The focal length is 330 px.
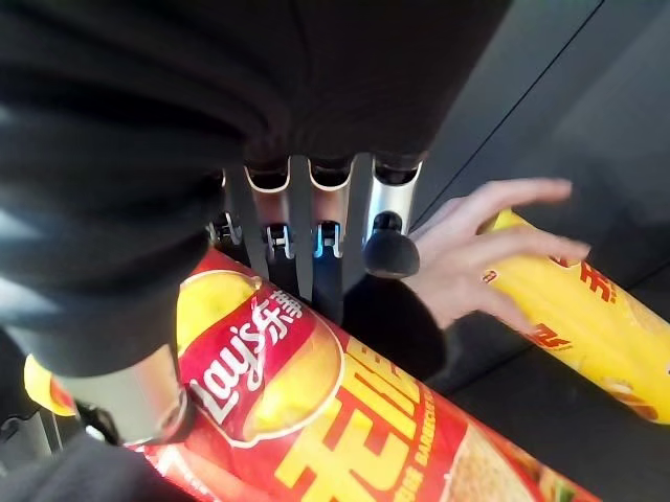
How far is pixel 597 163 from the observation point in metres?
0.295

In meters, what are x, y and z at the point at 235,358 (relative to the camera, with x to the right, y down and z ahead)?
(-0.025, 0.027, 0.098)

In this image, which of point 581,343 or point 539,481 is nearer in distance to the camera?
point 539,481

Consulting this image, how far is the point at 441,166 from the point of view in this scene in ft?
1.167

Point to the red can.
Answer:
(345, 419)

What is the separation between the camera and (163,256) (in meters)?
0.061

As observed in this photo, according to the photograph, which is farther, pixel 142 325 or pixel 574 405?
pixel 574 405

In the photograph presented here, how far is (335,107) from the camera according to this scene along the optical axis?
0.222 feet

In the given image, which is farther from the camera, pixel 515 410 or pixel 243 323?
pixel 515 410

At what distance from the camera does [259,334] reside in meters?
0.104

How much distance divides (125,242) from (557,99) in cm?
35.7

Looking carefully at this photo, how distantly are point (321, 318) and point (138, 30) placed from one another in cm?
9.4

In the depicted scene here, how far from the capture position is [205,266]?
0.116 metres

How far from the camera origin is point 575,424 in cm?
34.3

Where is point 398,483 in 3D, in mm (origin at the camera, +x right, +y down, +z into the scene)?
(21, 58, 89)

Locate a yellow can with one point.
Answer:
(586,325)

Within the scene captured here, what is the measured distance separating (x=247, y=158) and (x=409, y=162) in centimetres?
5.6

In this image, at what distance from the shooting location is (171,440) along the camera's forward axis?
86 millimetres

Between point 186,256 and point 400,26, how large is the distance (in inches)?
2.14
